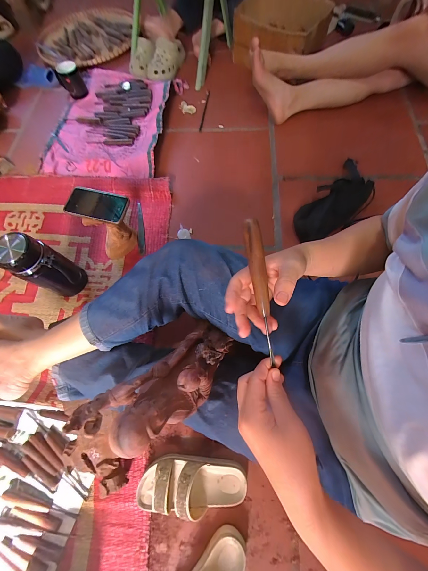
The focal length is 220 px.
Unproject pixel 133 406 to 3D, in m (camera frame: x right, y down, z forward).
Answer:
(-0.095, 0.142, 0.263)

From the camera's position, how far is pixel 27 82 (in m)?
0.962

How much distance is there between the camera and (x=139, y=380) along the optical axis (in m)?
0.285

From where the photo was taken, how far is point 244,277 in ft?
0.877

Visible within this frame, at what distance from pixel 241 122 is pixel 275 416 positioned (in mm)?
1027

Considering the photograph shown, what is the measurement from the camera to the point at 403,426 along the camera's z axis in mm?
185

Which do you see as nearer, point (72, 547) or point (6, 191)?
point (72, 547)

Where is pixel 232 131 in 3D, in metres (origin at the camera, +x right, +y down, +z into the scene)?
(0.068, -0.581, 0.841)

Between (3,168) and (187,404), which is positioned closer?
(187,404)

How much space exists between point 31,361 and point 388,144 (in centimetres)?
129.6

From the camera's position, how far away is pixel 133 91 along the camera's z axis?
35.70 inches

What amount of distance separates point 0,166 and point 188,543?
124.8 cm

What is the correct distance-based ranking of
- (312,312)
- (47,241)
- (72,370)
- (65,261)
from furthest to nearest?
(47,241)
(65,261)
(72,370)
(312,312)

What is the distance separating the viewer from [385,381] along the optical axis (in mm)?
217

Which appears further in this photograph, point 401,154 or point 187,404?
point 401,154

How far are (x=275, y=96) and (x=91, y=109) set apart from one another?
28.37 inches

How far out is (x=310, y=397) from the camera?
33.8 cm

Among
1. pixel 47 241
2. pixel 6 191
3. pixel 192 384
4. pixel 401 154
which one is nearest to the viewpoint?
pixel 192 384

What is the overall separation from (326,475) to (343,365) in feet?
0.500

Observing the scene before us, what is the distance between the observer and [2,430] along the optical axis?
0.529 m

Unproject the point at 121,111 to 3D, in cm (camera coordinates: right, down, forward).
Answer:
(-36.6, -69.0, 88.5)

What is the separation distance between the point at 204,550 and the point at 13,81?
1.654m

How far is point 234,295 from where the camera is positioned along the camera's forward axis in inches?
9.82
